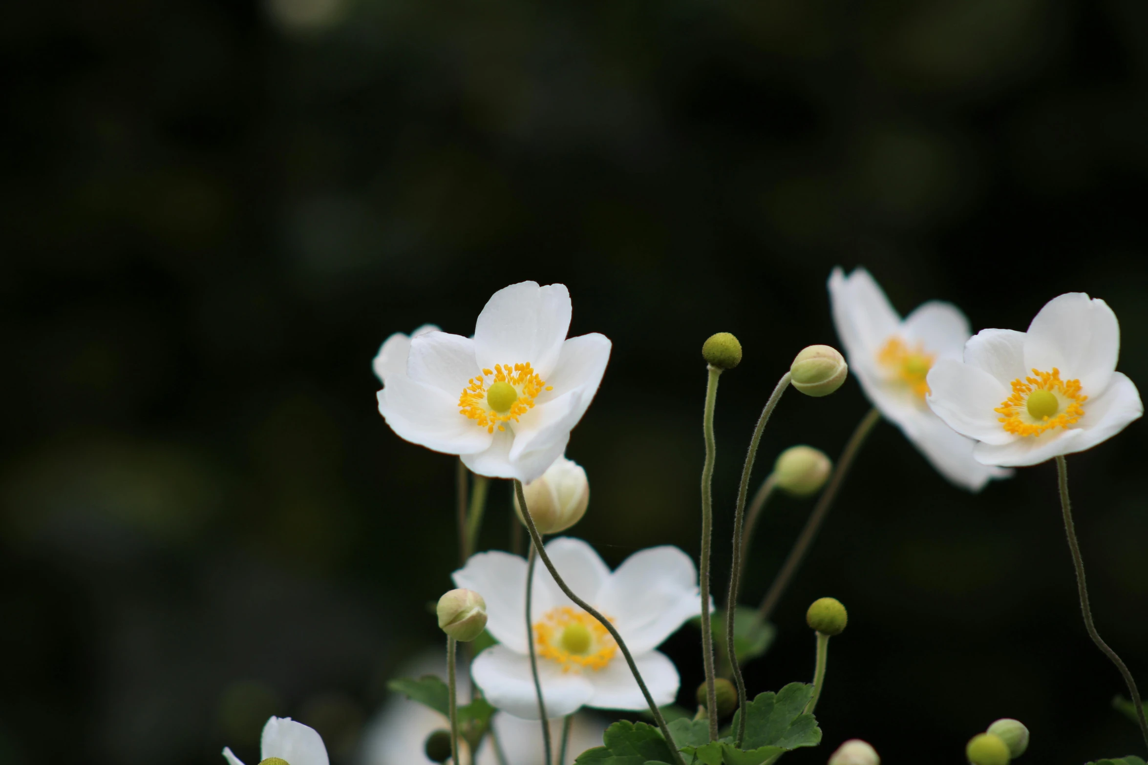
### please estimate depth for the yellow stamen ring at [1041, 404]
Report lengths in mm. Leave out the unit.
418

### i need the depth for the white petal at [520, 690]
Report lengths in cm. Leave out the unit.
43

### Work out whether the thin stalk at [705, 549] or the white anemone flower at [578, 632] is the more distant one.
white anemone flower

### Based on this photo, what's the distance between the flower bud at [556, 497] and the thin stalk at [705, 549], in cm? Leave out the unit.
6

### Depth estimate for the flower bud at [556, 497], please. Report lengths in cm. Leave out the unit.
43

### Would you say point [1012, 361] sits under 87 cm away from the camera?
Yes.

